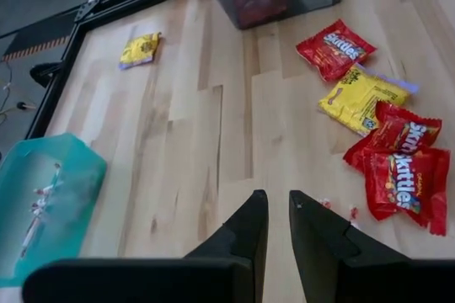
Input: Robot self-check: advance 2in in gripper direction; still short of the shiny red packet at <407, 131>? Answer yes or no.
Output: Yes.
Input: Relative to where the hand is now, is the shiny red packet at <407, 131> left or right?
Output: right
